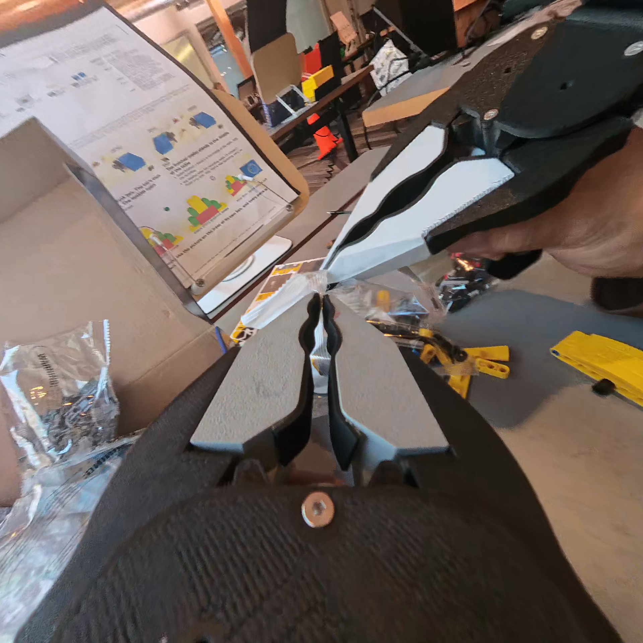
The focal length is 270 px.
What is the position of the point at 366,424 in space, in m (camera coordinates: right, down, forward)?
(0.012, 0.026, 0.069)

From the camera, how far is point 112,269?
311 mm

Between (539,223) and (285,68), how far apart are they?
2.092 metres

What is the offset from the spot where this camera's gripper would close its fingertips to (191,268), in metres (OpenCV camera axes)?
(-0.190, -0.063, 0.241)

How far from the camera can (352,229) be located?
0.148 meters

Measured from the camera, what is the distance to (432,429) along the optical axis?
68 millimetres

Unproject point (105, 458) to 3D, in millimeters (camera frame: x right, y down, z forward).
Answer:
(-155, 99, 194)

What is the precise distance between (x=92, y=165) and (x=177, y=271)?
174 millimetres

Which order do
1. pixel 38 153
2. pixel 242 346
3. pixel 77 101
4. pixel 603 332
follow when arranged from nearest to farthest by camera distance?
pixel 242 346 < pixel 603 332 < pixel 38 153 < pixel 77 101

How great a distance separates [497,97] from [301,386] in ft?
0.503

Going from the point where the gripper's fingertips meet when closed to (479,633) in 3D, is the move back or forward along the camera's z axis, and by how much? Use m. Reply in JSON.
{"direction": "back", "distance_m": 0.115}

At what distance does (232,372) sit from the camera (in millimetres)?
85

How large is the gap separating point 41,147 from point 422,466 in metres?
0.413

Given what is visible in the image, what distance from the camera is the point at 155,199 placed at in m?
0.387

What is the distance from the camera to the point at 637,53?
3.71 inches

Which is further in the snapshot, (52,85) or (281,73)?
(281,73)

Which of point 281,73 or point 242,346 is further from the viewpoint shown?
point 281,73

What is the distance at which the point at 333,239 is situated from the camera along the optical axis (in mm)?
461

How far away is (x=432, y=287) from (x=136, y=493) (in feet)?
0.939

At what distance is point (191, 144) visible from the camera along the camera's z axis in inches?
16.28

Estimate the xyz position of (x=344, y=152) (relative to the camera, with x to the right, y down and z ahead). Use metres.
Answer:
(0.276, -2.064, 3.296)

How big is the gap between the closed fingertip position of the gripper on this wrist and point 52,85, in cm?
54.4

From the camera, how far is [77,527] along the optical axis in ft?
0.862

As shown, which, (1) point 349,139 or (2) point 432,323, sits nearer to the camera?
(2) point 432,323

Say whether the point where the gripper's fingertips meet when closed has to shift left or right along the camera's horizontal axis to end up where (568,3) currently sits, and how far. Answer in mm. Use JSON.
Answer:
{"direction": "right", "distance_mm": 385}

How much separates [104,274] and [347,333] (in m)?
0.337

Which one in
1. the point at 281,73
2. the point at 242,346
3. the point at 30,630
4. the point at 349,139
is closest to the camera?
the point at 30,630
